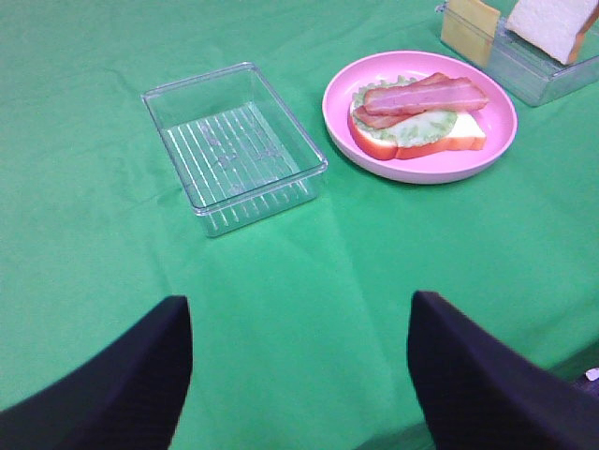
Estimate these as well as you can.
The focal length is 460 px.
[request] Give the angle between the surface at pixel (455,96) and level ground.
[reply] About 8°
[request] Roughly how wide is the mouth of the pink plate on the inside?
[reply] About 0.198m
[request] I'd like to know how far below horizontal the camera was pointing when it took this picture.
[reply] About 53°
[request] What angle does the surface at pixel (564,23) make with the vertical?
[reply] About 11°
